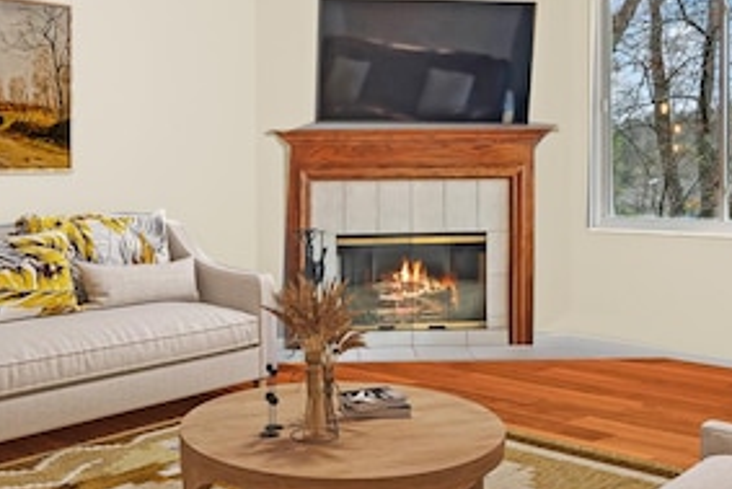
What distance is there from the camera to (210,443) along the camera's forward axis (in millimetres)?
2560

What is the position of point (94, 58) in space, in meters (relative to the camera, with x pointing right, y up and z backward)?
(-1.39, 0.95, -4.79)

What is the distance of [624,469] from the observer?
3651 mm

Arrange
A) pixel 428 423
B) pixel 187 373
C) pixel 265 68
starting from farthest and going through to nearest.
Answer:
1. pixel 265 68
2. pixel 187 373
3. pixel 428 423

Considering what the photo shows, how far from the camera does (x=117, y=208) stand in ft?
16.2

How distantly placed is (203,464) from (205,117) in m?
3.16

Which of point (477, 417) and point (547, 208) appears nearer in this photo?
point (477, 417)

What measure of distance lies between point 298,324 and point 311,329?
0.04 m

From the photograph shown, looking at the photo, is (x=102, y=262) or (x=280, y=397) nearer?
(x=280, y=397)

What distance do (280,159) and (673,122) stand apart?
7.88 ft

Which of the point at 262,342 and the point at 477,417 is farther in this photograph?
the point at 262,342

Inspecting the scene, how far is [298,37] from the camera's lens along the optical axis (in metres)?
5.63

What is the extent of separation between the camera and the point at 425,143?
19.0 ft

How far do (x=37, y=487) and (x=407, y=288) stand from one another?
3.03 m

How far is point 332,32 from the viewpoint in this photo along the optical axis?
5676mm

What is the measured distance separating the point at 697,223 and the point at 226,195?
282 centimetres

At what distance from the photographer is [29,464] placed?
3567 millimetres

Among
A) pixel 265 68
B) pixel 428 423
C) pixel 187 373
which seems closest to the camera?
pixel 428 423

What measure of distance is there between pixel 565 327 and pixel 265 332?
243 centimetres

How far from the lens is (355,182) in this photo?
5.74 metres

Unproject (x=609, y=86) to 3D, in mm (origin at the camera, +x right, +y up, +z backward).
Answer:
(1527, 1002, -6147)

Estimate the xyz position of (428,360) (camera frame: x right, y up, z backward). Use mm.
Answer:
(347, -662, -5590)

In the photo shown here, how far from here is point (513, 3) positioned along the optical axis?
19.7ft
